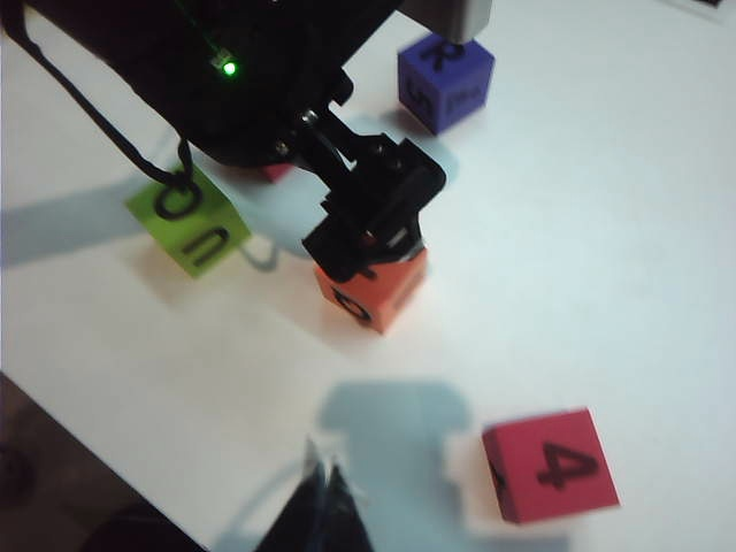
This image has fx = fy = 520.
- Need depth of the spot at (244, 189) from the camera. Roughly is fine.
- Looks like 40 centimetres.
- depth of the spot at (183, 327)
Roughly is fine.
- I'd say 36 centimetres.
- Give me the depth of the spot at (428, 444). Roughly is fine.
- Its depth is about 32 centimetres.
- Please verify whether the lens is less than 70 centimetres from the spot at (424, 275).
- Yep
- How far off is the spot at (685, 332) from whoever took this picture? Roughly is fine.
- The camera is 34 centimetres from the spot at (685, 332).
